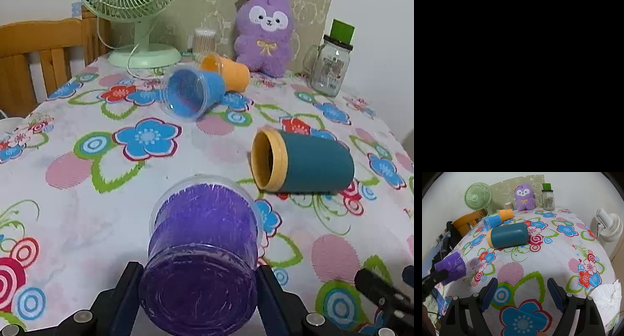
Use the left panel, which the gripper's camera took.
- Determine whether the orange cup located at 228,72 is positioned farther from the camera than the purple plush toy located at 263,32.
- no
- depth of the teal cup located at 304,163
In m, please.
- Maybe 0.238 m.
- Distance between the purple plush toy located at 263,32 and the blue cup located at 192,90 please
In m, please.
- Best guess: 0.282 m.
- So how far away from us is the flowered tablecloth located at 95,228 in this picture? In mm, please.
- I'd estimate 205 mm.
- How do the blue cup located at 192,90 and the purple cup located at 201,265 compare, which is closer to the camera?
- The purple cup sits closer.
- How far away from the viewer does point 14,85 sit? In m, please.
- Point 14,85 sits about 0.665 m away.
